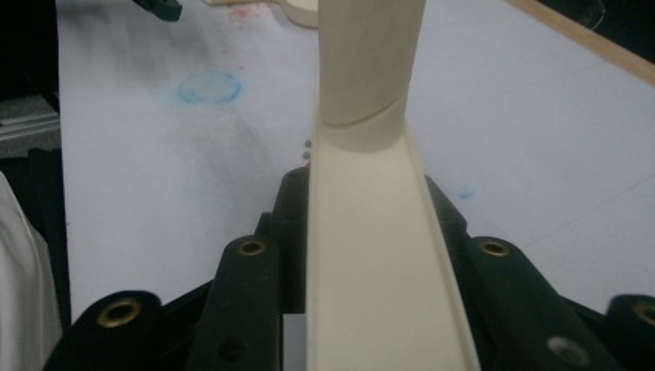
What's the distance to the point at (576, 30) from the camera position in mm? 437
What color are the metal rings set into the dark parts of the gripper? Brass or gold
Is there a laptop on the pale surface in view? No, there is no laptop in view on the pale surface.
Report the depth value at the spot at (371, 255). I need it in mm. 74
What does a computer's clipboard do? It temporarily holds things you copy or cut so that you can paste them somewhere else.
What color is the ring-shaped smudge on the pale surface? Blue
i need the depth for the point at (417, 314)
I need it in mm. 65
